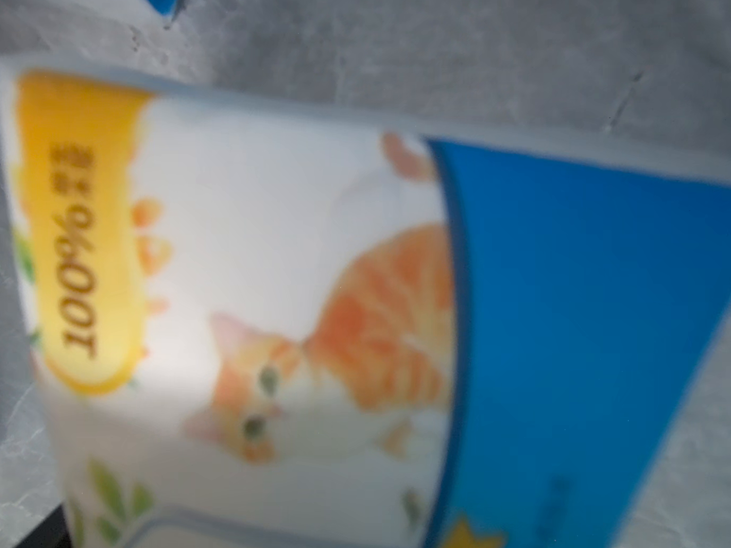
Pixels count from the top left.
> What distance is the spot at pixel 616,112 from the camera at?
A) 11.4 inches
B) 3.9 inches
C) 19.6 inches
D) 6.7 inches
B) 3.9 inches
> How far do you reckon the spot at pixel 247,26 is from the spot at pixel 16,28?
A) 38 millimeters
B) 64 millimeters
B) 64 millimeters
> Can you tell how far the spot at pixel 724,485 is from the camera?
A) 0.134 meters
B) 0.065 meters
A) 0.134 meters
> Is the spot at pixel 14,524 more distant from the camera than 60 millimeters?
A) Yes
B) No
A) Yes
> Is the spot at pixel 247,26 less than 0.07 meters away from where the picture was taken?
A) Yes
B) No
B) No
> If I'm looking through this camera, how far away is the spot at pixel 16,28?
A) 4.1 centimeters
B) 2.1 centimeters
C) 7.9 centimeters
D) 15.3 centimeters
C) 7.9 centimeters
